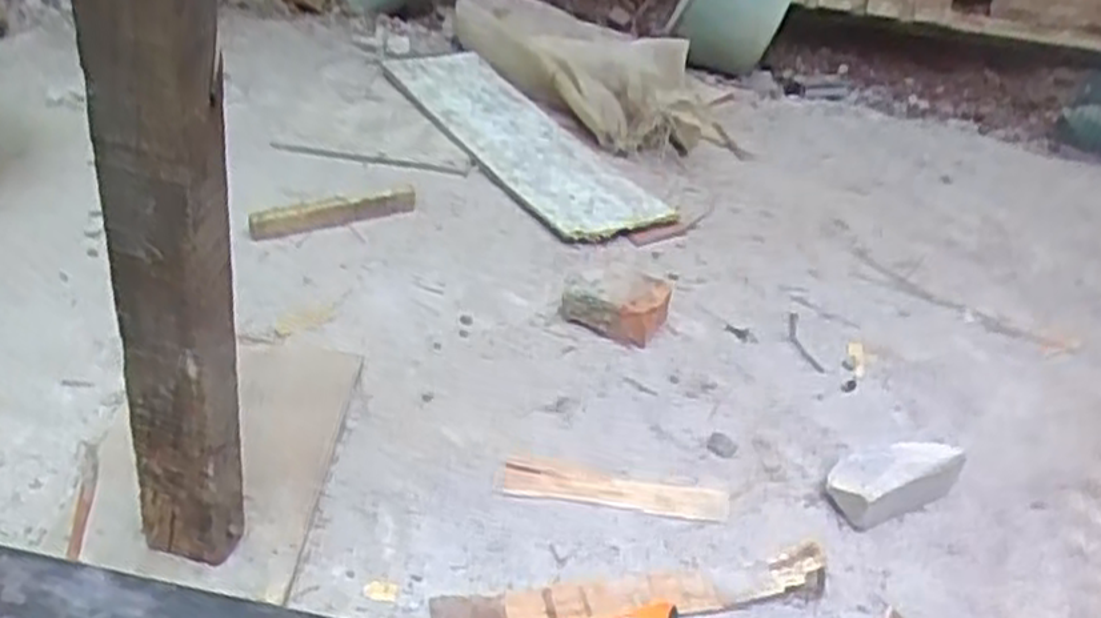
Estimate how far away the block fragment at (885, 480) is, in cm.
84.9
